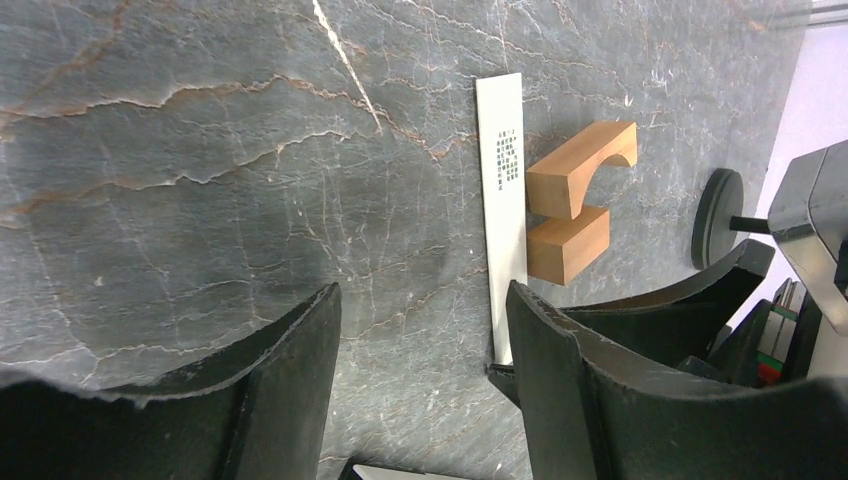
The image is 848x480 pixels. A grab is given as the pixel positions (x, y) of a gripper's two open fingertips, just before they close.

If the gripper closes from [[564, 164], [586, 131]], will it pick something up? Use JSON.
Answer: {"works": false, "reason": "too_narrow"}

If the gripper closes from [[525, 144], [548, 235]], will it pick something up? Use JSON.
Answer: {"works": false, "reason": "blocked"}

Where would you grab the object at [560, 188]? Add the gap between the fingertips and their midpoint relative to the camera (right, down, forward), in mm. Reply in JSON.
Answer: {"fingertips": [[527, 203], [607, 118]], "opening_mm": 89, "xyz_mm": [78, -46, 238]}

